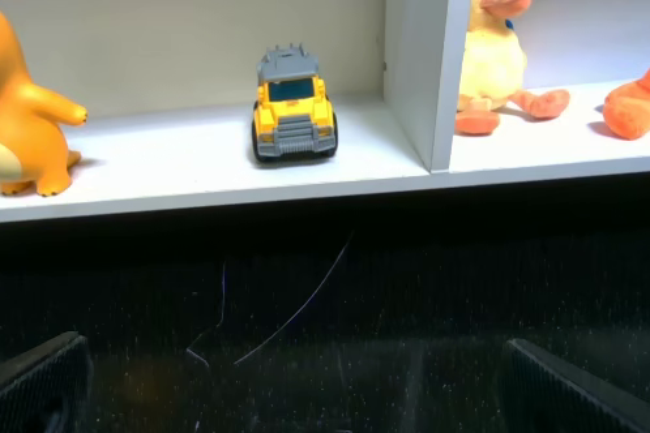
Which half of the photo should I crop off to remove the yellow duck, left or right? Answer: Right.
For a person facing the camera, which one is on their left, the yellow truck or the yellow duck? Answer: The yellow duck.
